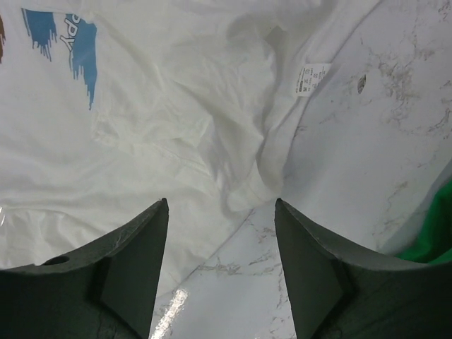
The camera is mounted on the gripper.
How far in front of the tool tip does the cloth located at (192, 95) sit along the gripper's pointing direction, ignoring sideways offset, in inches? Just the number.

4

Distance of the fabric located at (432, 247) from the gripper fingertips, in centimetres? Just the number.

17

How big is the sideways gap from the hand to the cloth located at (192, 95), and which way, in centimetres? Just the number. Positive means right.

-2

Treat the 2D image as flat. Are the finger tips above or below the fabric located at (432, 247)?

above

